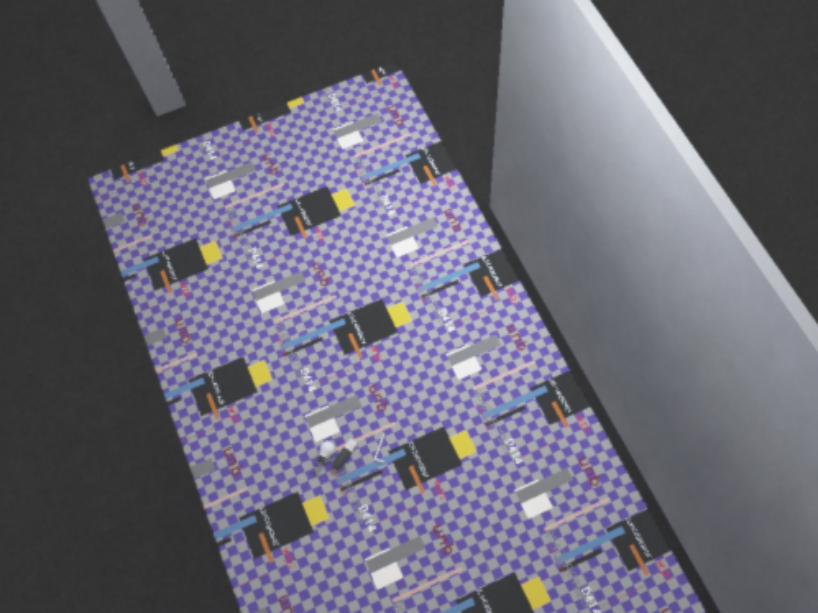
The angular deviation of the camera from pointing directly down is 26 deg.
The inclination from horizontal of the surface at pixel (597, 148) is 90 deg.
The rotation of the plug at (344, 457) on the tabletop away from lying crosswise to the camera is 56 deg.
